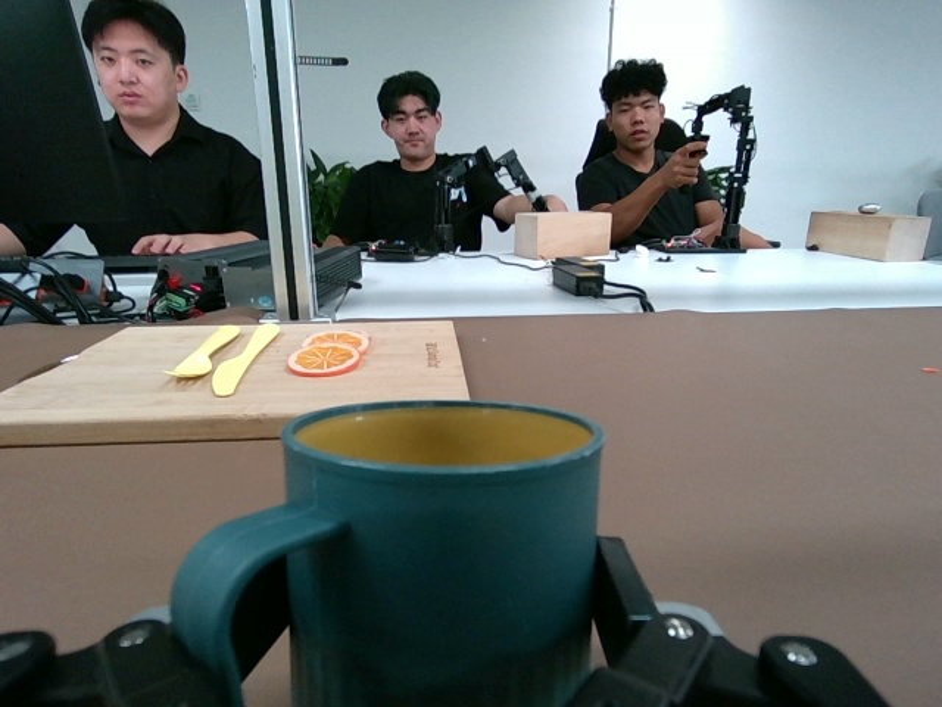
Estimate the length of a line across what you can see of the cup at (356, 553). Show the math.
Real span ≈ 8.2 cm
Opposite edges: (189, 553), (593, 553)
Span in the image = 593 − 189 = 404 px
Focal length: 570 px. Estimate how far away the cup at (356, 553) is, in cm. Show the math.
Depth = focal length × real span ÷ span in the image = 570 × 8.2 ÷ 404 = 11.6 cm
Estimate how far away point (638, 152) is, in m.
1.639
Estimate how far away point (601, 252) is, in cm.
128.4
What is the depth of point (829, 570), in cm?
24.3
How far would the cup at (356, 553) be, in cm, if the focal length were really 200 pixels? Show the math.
Depth = focal length × real span ÷ span in the image = 200 × 8.2 ÷ 404 = 4.1 cm
